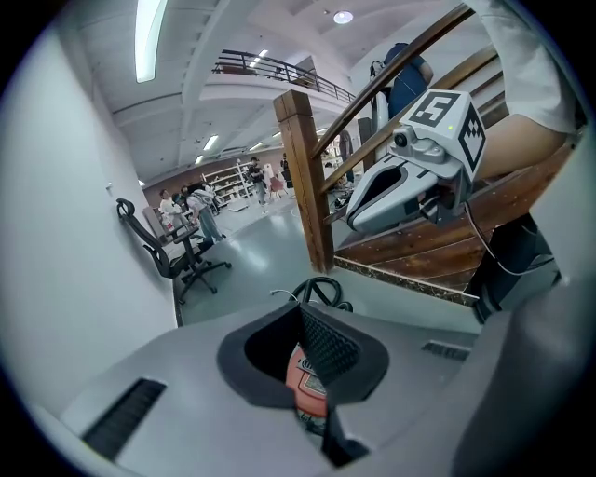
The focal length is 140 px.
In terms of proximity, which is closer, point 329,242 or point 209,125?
point 329,242

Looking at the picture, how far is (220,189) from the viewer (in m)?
5.223

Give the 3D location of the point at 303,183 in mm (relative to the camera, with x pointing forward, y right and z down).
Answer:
(838, 32, -325)

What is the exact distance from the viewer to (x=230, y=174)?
5.454 meters

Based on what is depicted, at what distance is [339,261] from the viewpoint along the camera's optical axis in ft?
3.854

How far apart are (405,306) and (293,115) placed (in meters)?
1.334

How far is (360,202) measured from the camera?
0.507 ft

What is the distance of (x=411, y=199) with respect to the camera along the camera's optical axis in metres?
0.104

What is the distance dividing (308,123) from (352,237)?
939 mm

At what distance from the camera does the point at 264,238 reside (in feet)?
6.874

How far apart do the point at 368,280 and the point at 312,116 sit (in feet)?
3.916

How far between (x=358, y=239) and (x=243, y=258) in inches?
53.85

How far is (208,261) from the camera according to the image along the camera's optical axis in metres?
1.685

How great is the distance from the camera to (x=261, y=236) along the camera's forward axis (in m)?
2.175

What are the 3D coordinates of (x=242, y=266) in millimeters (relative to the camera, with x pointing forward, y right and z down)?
(1550, -642, 355)

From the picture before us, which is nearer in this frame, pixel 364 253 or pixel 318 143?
pixel 318 143

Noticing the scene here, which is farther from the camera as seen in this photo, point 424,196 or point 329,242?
point 329,242
